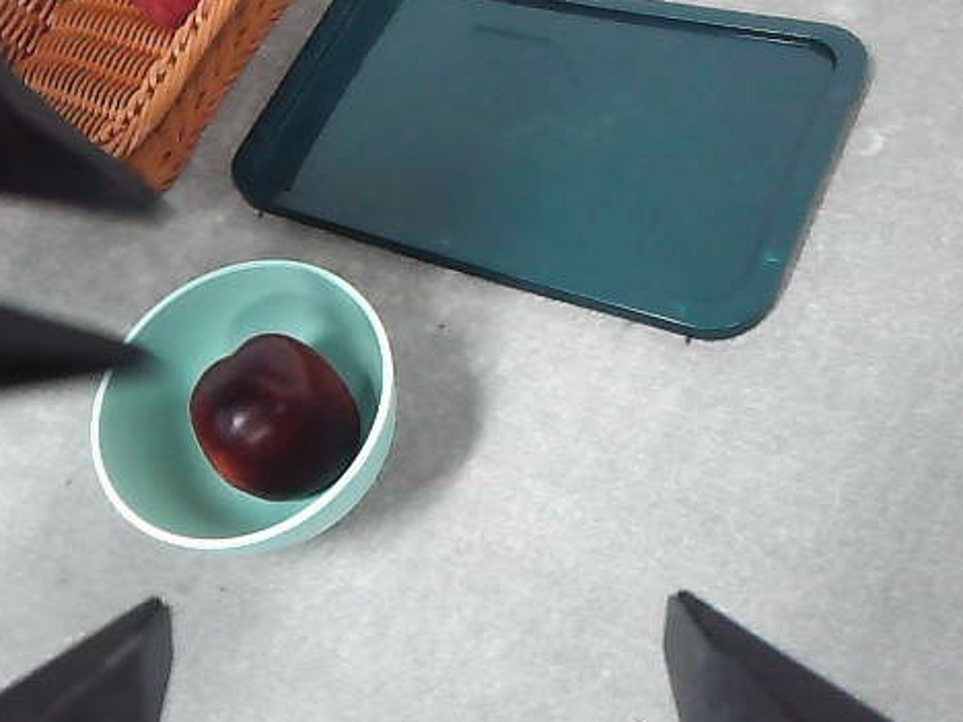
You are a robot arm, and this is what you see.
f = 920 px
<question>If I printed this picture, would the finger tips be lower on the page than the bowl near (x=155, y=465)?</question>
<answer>yes</answer>
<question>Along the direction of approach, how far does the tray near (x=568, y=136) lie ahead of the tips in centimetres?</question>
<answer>34cm</answer>
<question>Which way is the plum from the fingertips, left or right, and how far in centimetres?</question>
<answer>left by 5cm</answer>
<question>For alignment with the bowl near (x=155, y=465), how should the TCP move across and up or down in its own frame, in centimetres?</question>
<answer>left by 10cm, down by 8cm</answer>
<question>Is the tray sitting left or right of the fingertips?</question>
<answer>right</answer>
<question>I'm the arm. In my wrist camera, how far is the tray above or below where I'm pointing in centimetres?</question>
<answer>up by 3cm</answer>
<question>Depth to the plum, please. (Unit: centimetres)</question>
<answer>33cm</answer>
